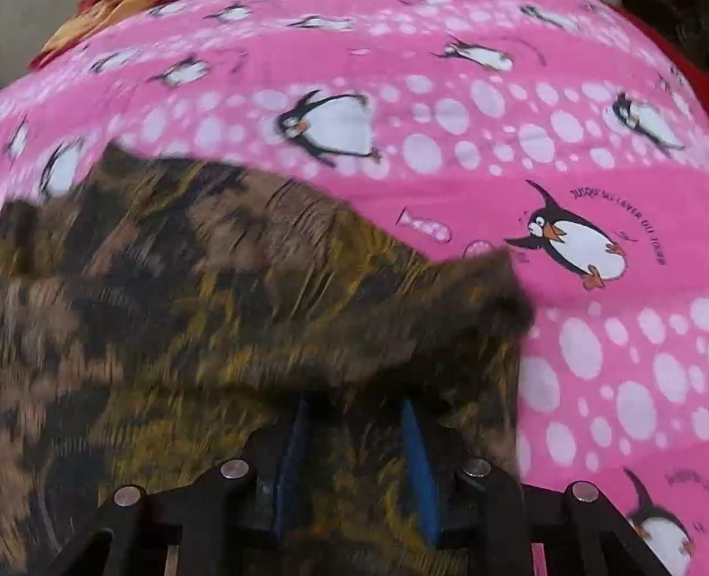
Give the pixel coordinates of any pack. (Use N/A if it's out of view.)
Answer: N/A
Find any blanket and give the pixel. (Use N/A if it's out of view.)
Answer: (611, 362)
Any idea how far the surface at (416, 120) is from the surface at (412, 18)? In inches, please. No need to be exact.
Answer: 5
